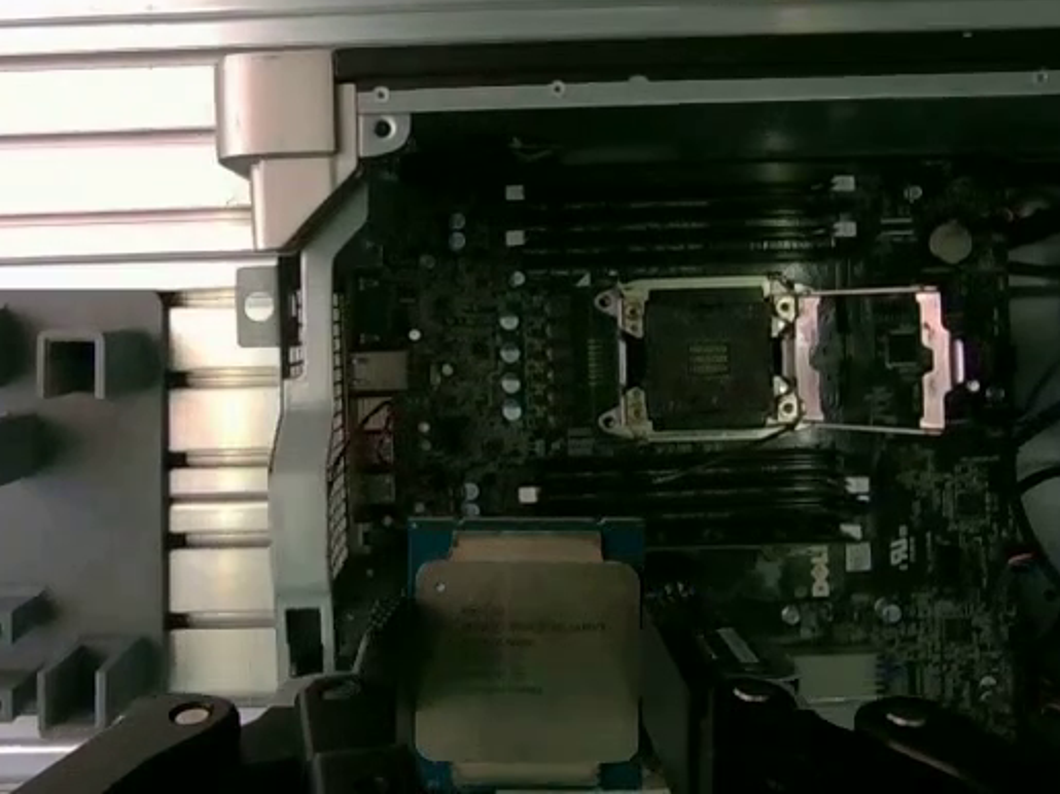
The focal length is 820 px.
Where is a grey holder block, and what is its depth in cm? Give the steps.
Position in the image: (99, 675)
Edge pixels: (38, 686), (153, 686)
Apparent size = 153 - 38 = 115 px
True size ~ 5.1 cm
Distance from the camera = focal length * true size / apparent size = 820 * 5.1 / 115 = 36.4 cm
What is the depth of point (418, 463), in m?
0.37
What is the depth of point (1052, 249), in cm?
39.7
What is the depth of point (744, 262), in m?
0.38
